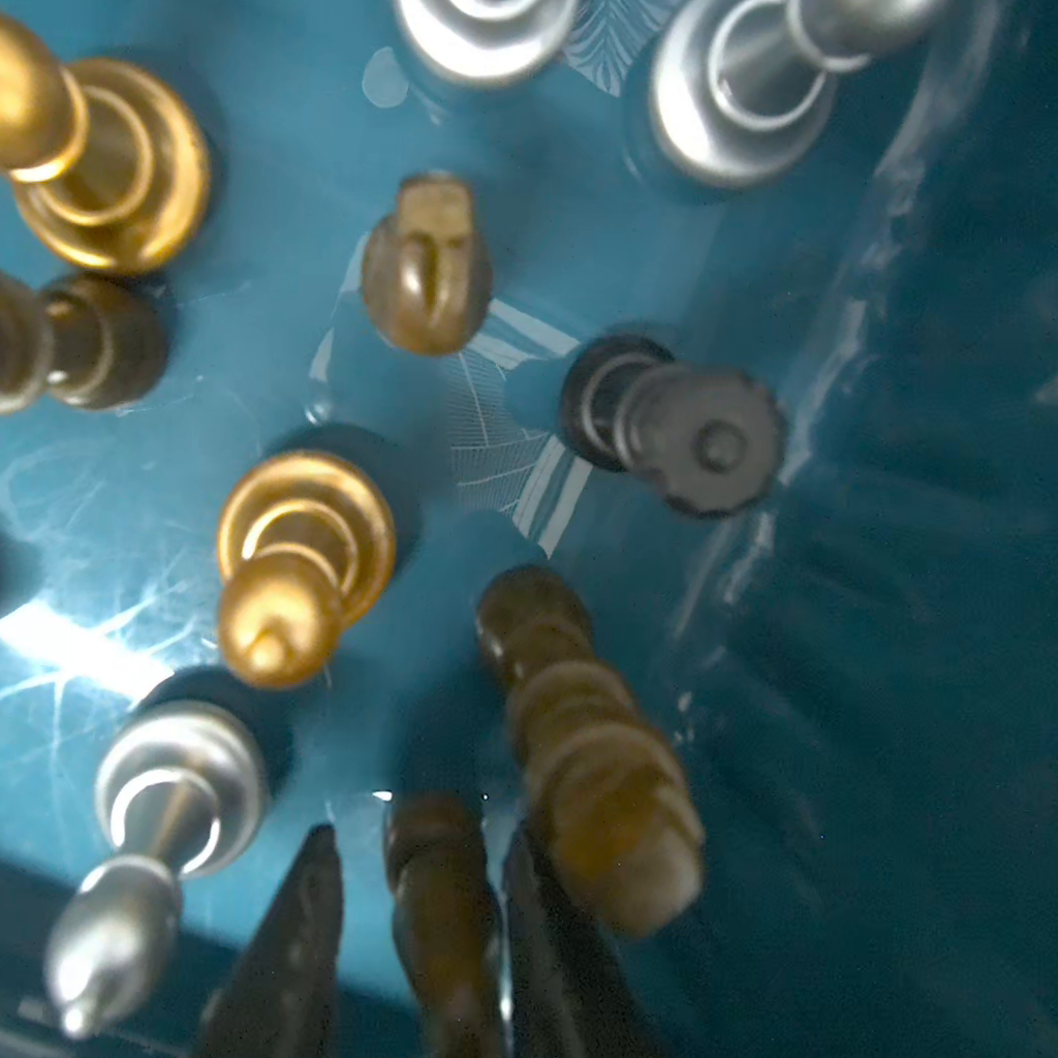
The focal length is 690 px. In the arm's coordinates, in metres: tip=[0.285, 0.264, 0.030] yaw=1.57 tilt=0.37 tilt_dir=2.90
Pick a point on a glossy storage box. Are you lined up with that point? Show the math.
Glossy storage box: at (1045, 683)
Where the gripper would land: (434, 838)
Error right in the picture ~ 0.058 m
Error up in the picture ~ 0.034 m
Picture right, in the arm's axes = (cos(yaw), sin(yaw)) = (cos(1.57), sin(1.57)) = (0.001, 1.000)
Picture up, in the arm's axes = (-sin(yaw), cos(yaw)) = (-1.000, 0.001)
Move = error right * picture right + error up * picture up = 0.058 * (0.001, 1.000) + 0.034 * (-1.000, 0.001) = (-0.034, 0.058) m
New position = tip + move = (0.285, 0.264) + (-0.034, 0.058) = (0.251, 0.322) m
Distance to move = sqrt((-0.034)**2 + 0.058**2) = 0.067 m
Lined up (within 0.02 m)? 0.067 >= 0.02, so no
